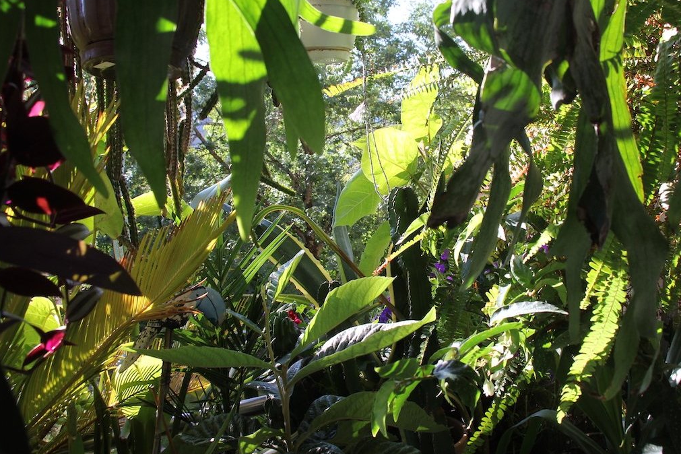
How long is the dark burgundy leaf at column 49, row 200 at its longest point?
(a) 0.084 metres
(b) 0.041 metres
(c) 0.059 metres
(a)
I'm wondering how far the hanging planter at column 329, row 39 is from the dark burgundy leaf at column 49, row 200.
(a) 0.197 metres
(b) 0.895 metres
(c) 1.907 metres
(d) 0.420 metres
(c)
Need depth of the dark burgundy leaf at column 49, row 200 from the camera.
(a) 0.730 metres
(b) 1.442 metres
(a)
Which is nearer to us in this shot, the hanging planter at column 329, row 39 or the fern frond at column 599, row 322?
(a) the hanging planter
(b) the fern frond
(b)
